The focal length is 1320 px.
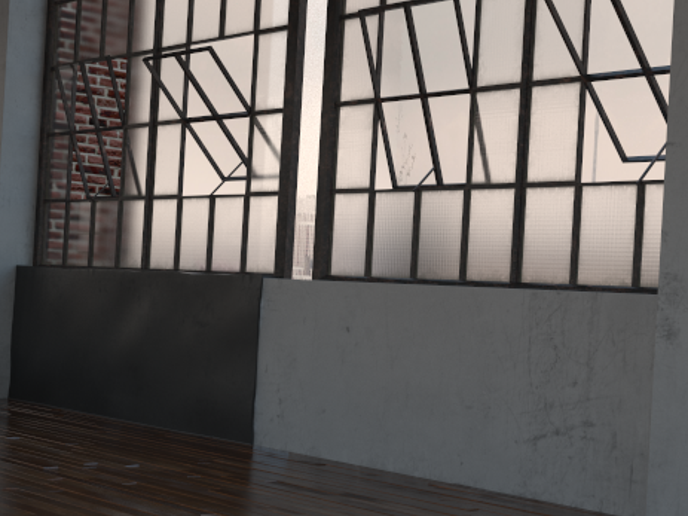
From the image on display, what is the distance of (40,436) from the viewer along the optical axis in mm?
6688

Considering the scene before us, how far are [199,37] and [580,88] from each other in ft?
9.00

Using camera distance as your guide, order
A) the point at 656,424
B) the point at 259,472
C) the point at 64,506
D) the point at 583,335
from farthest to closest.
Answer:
the point at 259,472 > the point at 583,335 > the point at 656,424 > the point at 64,506

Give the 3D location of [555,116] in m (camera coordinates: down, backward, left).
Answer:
(-0.62, -5.88, -0.91)

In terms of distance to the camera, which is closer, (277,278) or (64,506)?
(64,506)

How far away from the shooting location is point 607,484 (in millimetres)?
5406

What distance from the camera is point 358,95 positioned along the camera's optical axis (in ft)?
22.1

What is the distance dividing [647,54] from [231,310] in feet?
8.79

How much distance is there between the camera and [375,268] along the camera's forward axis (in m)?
6.60

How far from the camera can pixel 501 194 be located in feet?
19.9

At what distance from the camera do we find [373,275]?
21.7 ft

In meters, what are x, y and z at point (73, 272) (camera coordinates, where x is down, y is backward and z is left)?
(0.09, -8.26, 1.72)

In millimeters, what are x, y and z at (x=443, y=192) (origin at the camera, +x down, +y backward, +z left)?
(-308, -6307, -465)

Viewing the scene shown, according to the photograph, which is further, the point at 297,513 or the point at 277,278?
the point at 277,278

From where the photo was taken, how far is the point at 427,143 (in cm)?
651

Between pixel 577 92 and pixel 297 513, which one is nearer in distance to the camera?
pixel 297 513

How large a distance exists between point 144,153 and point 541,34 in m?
2.97

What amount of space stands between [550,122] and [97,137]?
3.57 m

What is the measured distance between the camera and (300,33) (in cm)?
709

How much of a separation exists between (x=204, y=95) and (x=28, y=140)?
6.25 ft

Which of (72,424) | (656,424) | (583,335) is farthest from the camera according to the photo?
(72,424)

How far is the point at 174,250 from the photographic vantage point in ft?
25.4

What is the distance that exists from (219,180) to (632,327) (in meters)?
36.4
